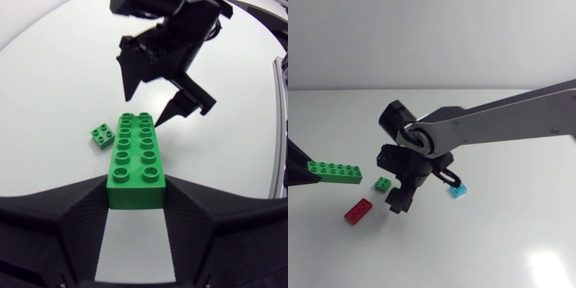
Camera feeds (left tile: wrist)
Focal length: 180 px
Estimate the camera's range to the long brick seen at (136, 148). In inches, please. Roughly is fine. Approx. 5 inches
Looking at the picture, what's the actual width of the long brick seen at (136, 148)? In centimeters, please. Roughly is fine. Approx. 3 centimeters
